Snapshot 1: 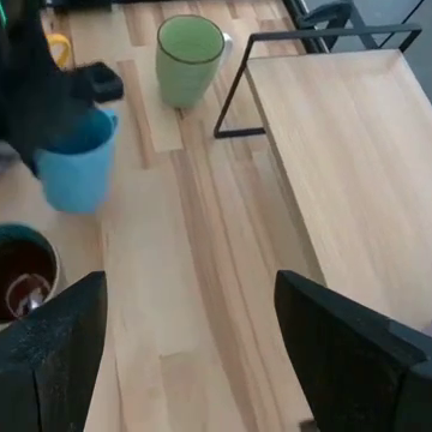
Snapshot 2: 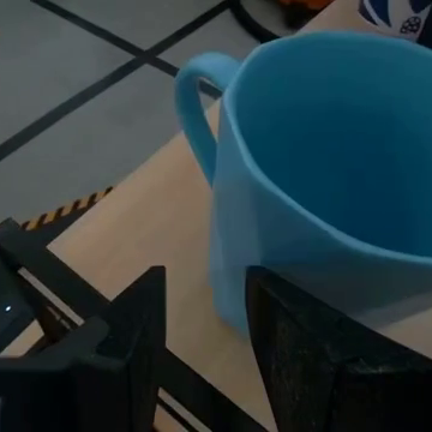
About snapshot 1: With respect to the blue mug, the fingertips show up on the right side of the frame.
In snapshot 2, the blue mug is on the right.
